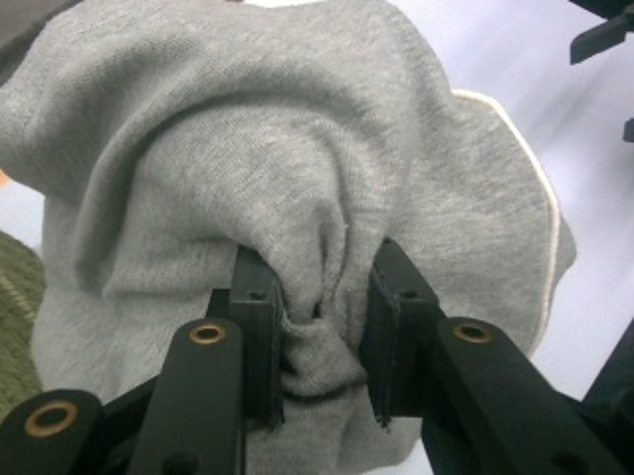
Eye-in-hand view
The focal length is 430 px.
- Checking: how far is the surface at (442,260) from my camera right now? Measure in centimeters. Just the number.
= 10.3
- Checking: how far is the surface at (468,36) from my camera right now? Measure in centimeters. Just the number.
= 49.6
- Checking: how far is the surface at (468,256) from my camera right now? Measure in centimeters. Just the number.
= 10.4
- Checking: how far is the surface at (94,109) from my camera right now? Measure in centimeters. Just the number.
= 9.7
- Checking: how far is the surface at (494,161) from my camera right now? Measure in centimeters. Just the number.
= 10.4
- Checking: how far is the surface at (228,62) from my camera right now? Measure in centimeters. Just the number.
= 8.6
